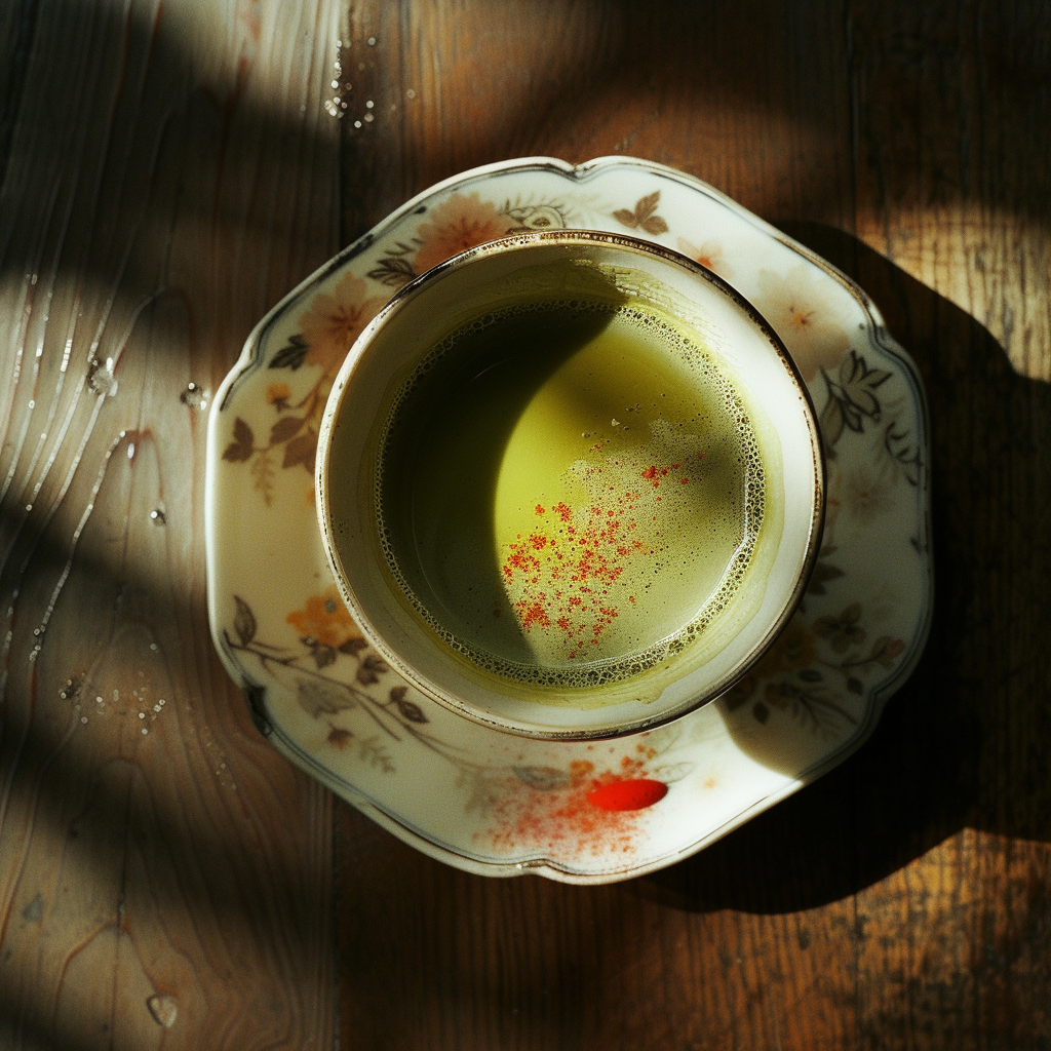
Input: Can you estimate how wide the matcha tea at (568, 490) actually is? (Unit: inches) Reply in plain English.
Output: It's about 3.0 inches across.
Input: will need to grip the floral porcelain saucer at (548, 778), how wide is it
(Unit: inches) Reply in plain English.
Output: It's about 5.5 inches across.
Input: If I drew a straight line from the matcha tea at (568, 490) to the floral porcelain saucer at (548, 778), how long would it be? (Unit: inches) Reply in plain English.
Output: I'd say 2.2 inches.
Input: Planning a pinch grasp on the white porcelain teacup at (569, 482): how wide is it? (Unit: inches) Reply in plain English.
Output: Just about 3.9 inches.
Input: Looking at this photo, what's the depth of the white porcelain teacup at (569, 482)? (Unit: inches) Reply in plain English.
Output: The camera is 9.8 inches from the white porcelain teacup at (569, 482).
Input: Report the depth value at the matcha tea at (568, 490). (Unit: inches) Reply in plain English.
Output: It's roughly 9.8 inches from the lens.
